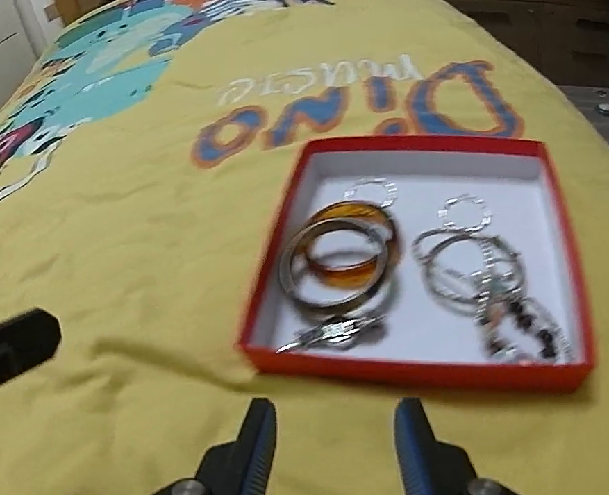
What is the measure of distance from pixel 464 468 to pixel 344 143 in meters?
0.313

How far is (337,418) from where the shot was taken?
223mm

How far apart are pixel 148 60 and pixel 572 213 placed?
888 mm

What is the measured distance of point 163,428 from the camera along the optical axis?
24.0 centimetres

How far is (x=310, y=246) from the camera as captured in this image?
0.319m

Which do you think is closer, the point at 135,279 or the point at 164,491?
the point at 164,491

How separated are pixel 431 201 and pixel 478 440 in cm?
19.7

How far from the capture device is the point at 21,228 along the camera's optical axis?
0.456 metres

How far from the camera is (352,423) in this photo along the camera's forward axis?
0.218m

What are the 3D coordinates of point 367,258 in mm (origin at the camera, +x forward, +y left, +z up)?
(307, -46, -8)

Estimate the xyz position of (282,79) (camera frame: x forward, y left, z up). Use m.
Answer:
(0.576, 0.034, 0.240)

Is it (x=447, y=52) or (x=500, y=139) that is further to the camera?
(x=447, y=52)

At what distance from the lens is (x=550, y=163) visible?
0.286 meters

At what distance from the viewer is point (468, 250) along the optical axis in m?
0.292

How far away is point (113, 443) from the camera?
237 millimetres

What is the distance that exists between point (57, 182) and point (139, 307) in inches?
12.55

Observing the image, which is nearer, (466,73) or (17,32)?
(466,73)

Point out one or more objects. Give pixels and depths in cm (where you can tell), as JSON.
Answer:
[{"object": "beaded bracelet", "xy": [529, 331]}, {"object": "grey metal bangle", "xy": [296, 282]}, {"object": "red box", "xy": [414, 365], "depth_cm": 20.6}]
